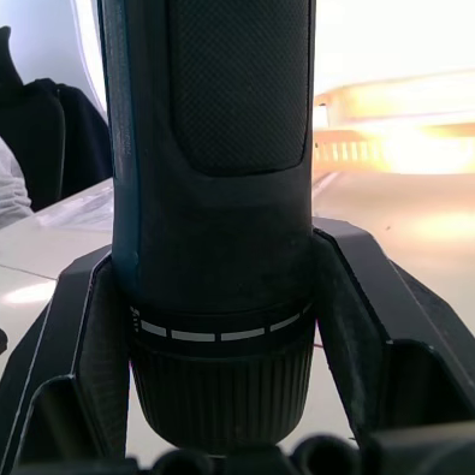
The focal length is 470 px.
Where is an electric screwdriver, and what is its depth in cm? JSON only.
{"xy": [208, 16], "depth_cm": 6.5}
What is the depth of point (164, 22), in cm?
6.5
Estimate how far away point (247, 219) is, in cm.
7.3
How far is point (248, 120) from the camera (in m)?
0.069
